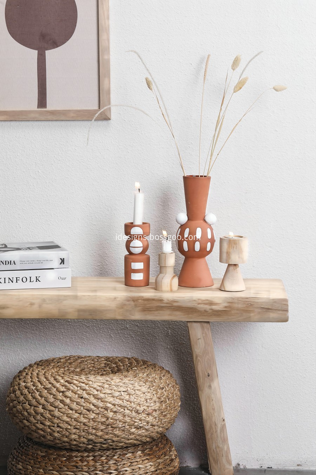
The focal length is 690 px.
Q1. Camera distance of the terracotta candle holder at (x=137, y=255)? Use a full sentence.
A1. From the lens, the terracotta candle holder at (x=137, y=255) is about 1.64 m away.

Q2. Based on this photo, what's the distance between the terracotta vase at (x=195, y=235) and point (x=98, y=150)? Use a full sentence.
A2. A straight line from the terracotta vase at (x=195, y=235) to point (x=98, y=150) would be 0.34 m long.

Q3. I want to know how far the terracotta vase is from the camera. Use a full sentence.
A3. In camera coordinates, the terracotta vase has a depth of 1.63 m.

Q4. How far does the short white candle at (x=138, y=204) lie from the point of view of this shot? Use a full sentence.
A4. In camera coordinates, the short white candle at (x=138, y=204) has a depth of 1.65 m.

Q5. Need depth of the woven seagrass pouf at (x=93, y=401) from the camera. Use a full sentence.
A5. In this image, the depth of the woven seagrass pouf at (x=93, y=401) is roughly 1.50 m.

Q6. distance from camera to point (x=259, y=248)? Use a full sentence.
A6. The distance between the camera and point (x=259, y=248) comes out to 1.76 m.

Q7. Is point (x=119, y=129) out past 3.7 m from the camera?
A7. no

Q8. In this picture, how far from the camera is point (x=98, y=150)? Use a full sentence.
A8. The distance from the camera to point (x=98, y=150) is 1.75 m.

